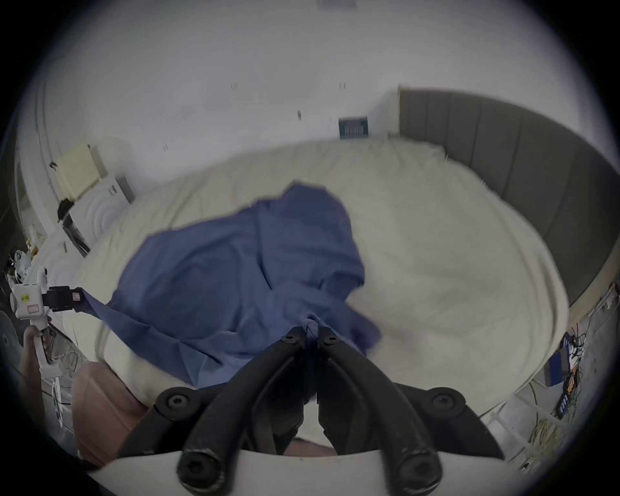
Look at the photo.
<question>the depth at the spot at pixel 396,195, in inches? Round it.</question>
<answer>15</answer>
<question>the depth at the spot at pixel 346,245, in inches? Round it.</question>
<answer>12</answer>
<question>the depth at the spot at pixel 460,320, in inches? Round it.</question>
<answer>7</answer>
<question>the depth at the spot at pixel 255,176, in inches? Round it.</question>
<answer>25</answer>
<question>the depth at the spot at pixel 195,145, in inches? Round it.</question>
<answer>38</answer>
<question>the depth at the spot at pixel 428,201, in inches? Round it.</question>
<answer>14</answer>
